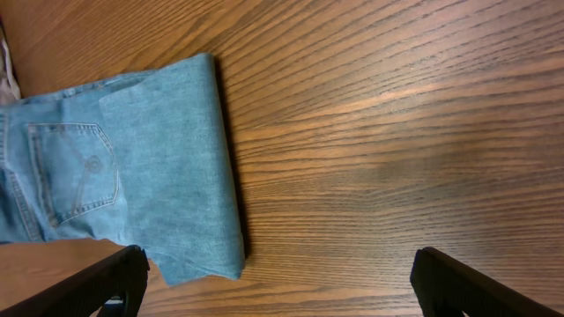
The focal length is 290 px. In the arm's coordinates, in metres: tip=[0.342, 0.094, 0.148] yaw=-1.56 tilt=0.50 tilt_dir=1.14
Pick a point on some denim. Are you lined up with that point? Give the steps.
Denim: at (116, 175)
Where the gripper would land: (367, 162)
Error right in the picture ≈ -0.306 m
Error up in the picture ≈ -0.049 m
Picture right, in the arm's axes = (cos(yaw), sin(yaw)) = (cos(-1.56), sin(-1.56)) = (0.011, -1.000)
Picture up, in the arm's axes = (-sin(yaw), cos(yaw)) = (1.000, 0.011)
Move = error right * picture right + error up * picture up = -0.306 * (0.011, -1.000) + (-0.049) * (1.000, 0.011) = (-0.052, 0.305) m
Goal = tip + move = (0.342, 0.094) + (-0.052, 0.305) = (0.290, 0.399) m
Distance to move = sqrt((-0.052)^2 + 0.305^2) = 0.309 m
Lined up (within 0.02 m)? 0.309 >= 0.02, so no
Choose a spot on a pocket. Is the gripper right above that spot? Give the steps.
Pocket: at (73, 161)
Where the gripper would land: (367, 162)
Error right in the picture ≈ -0.393 m
Error up in the picture ≈ -0.040 m
Picture right, in the arm's axes = (cos(yaw), sin(yaw)) = (cos(-1.56), sin(-1.56)) = (0.011, -1.000)
Picture up, in the arm's axes = (-sin(yaw), cos(yaw)) = (1.000, 0.011)
Move = error right * picture right + error up * picture up = -0.393 * (0.011, -1.000) + (-0.040) * (1.000, 0.011) = (-0.044, 0.393) m
Goal = tip + move = (0.342, 0.094) + (-0.044, 0.393) = (0.298, 0.487) m
Distance to move = sqrt((-0.044)^2 + 0.393^2) = 0.395 m
Lined up (within 0.02 m)? 0.395 >= 0.02, so no
